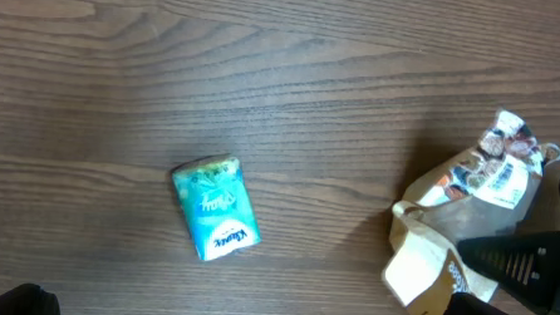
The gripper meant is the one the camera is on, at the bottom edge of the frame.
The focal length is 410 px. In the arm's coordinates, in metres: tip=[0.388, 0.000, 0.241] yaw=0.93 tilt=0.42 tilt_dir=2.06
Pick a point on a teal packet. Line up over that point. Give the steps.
Teal packet: pixel (210, 185)
Going straight down, the gripper lands at: (191, 189)
Error right in the image ≈ 0.014 m
Error up in the image ≈ 0.003 m
Image right, in the arm's axes = (cos(yaw), sin(yaw)) = (cos(0.93), sin(0.93)) = (0.598, 0.802)
Image up, in the arm's axes = (-sin(yaw), cos(yaw)) = (-0.802, 0.598)
Move = error right * image right + error up * image up = 0.014 * (0.598, 0.802) + 0.003 * (-0.802, 0.598) = (0.006, 0.013) m
New position = tip + move = (0.388, 0.000) + (0.006, 0.013) = (0.394, 0.013) m
Distance to move = sqrt(0.006^2 + 0.013^2) = 0.014 m
Lined up before moving (within 0.02 m)? 0.014 < 0.02, so yes
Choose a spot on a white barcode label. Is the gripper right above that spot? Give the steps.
White barcode label: pixel (502, 191)
Going straight down, the gripper lands at: (191, 189)
Error right in the image ≈ 0.244 m
Error up in the image ≈ -0.001 m
Image right, in the arm's axes = (cos(yaw), sin(yaw)) = (cos(0.93), sin(0.93)) = (0.598, 0.802)
Image up, in the arm's axes = (-sin(yaw), cos(yaw)) = (-0.802, 0.598)
Move = error right * image right + error up * image up = 0.244 * (0.598, 0.802) + (-0.001) * (-0.802, 0.598) = (0.147, 0.195) m
New position = tip + move = (0.388, 0.000) + (0.147, 0.195) = (0.535, 0.195) m
Distance to move = sqrt(0.147^2 + 0.195^2) = 0.244 m
Lined up (within 0.02 m)? 0.244 >= 0.02, so no
